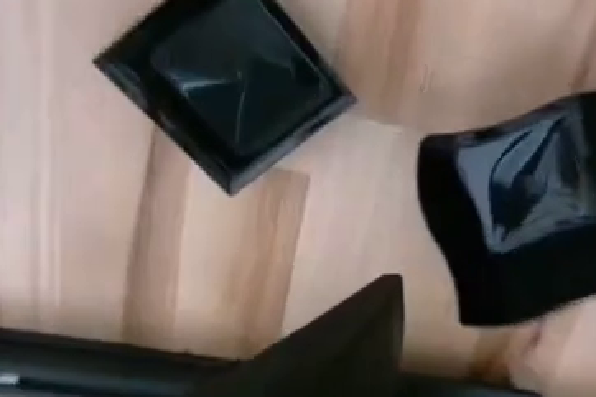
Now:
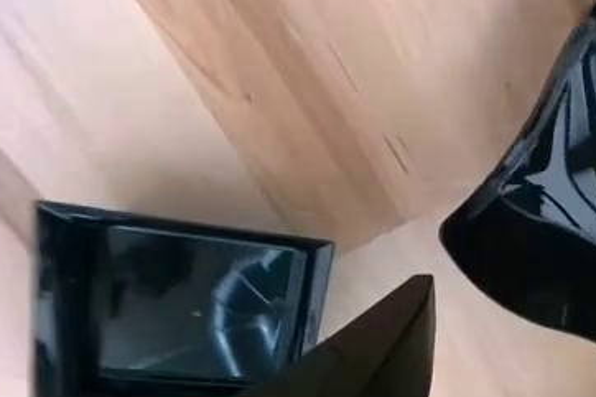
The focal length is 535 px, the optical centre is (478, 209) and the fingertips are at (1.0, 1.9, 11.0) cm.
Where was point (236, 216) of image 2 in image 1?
[312, 32]
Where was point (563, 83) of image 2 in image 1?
[528, 130]
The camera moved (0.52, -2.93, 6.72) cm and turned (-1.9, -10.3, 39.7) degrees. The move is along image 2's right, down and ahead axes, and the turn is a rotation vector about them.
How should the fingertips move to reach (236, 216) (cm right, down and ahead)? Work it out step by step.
Match in image 1: (312, 32)
Lens distortion: small
Corrected for the turn = (312, 32) rotated by (1.9, 10.3, -39.7) degrees = (329, 133)
Shift in x = 329 - 236 = 93 px
Pixels from centre = 329 - 478 = -149 px
Depth = (focal length × move right - pixels from centre × move ahead) / shift = (535 × 0.52 - (-149) × 6.72) / 93 = (278.2 - (-1001.28)) / 93 = 1279.48 / 93 = 13.8 cm
Right of the camera = (x - centre x) × depth / focal length = (236 - 478) × 13.8 / 535 = -6.2 cm
Down from the camera = (y - centre y) × depth / focal length = (216 - 209) × 13.8 / 535 = 0.2 cm
Offset = (right, down, depth) - fingertips = (-6.2, 0.2, 13.8) - (1.0, 1.9, 11.0) = (-7.2, -1.7, 2.8) cm
Between the fingers? no
